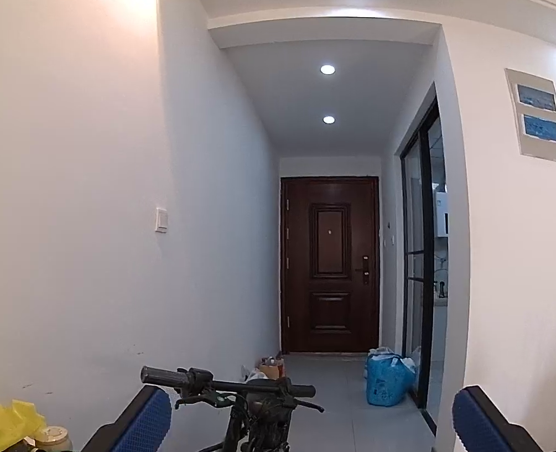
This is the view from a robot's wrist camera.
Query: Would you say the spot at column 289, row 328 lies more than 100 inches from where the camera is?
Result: Yes
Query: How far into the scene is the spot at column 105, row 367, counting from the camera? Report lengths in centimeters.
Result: 84.5 centimeters
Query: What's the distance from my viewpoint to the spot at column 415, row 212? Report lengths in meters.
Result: 2.657 meters
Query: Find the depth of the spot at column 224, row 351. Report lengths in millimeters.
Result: 1954 millimeters
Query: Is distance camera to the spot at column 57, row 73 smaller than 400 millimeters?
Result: No
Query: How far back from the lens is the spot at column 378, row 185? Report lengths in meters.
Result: 4.088 meters
